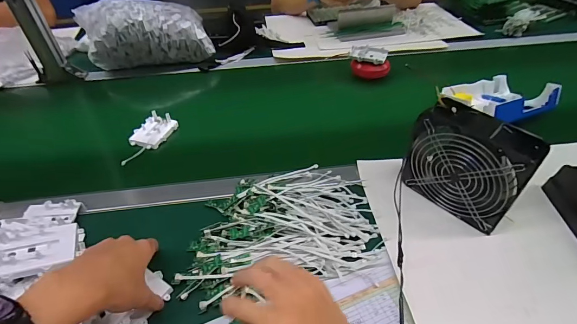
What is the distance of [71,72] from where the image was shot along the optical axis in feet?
2.682

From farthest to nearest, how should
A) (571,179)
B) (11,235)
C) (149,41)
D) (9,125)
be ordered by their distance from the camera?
1. (9,125)
2. (149,41)
3. (571,179)
4. (11,235)

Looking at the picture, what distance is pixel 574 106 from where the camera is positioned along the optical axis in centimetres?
130.8

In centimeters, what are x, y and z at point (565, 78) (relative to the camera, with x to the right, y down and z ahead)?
(104.1, -31.2, 127.3)

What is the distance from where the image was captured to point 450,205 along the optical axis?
507mm

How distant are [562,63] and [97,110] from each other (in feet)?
5.197

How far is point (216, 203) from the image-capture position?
20.98 inches

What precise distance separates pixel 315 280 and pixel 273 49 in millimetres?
736

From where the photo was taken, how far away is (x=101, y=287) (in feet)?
1.003

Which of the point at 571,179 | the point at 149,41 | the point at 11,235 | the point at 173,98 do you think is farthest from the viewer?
the point at 173,98

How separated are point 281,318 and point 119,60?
76.5 cm

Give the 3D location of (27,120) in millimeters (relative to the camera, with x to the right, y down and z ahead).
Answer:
(-984, -156, 1278)

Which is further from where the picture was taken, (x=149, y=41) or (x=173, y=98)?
(x=173, y=98)

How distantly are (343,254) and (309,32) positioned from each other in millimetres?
732

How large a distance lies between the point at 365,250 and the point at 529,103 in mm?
497

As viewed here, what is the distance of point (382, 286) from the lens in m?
0.437

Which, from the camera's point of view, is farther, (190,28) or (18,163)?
(18,163)

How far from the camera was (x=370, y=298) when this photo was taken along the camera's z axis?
0.427 m

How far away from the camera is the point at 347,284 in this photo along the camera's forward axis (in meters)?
0.443

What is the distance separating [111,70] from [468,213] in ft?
2.767

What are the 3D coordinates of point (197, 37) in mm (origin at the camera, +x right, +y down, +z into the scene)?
(-224, -307, 831)

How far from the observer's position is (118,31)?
0.783 m
